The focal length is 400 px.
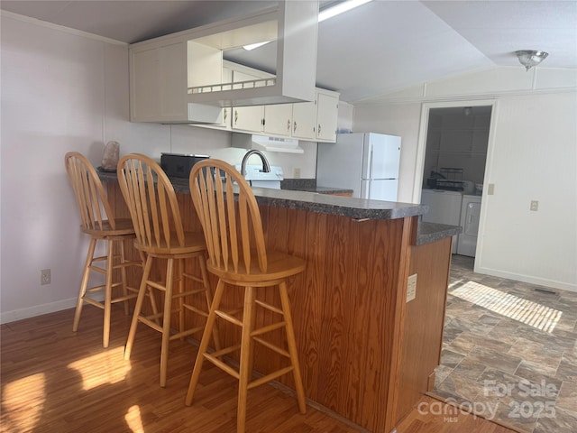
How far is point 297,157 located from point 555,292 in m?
3.12

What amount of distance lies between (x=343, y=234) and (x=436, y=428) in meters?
0.98

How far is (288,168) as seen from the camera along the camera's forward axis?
4.73 m

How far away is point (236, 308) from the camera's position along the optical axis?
205cm

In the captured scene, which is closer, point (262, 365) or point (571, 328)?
point (262, 365)

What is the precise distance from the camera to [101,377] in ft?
6.85

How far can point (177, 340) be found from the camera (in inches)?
100.0

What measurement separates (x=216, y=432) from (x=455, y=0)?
112 inches

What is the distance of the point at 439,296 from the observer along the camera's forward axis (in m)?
2.03

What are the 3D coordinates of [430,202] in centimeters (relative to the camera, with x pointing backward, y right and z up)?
(-601, 214, 21)

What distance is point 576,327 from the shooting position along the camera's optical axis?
3.21 m

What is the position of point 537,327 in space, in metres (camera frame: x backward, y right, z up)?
(-3.14, 1.96, -0.87)

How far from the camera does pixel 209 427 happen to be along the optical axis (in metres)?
1.74

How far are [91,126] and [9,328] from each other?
1.48 meters

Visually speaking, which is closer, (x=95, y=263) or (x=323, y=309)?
(x=323, y=309)

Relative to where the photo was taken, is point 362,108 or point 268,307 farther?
point 362,108

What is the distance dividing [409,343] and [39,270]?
2.54m

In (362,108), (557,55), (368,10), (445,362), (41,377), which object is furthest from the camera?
(362,108)

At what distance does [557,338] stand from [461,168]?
4369 millimetres

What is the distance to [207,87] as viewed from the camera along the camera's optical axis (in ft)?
8.83

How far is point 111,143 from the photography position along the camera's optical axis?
291 cm

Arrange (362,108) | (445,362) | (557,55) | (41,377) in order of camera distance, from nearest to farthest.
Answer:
(41,377) → (445,362) → (557,55) → (362,108)

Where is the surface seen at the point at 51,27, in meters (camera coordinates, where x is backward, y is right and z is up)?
(-2.68, -1.59, 1.27)
